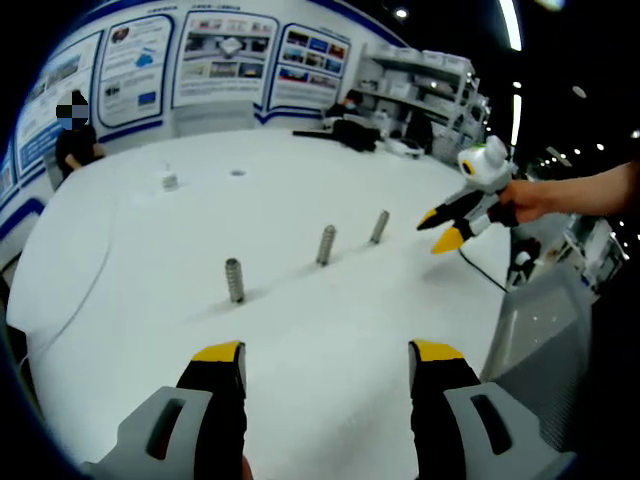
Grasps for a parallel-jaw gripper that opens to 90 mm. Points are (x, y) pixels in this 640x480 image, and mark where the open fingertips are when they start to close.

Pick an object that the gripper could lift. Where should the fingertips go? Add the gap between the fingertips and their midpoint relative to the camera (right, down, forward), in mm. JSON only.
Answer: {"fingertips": [[313, 235], [340, 259]], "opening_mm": 52, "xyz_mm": [3, 3, 268]}

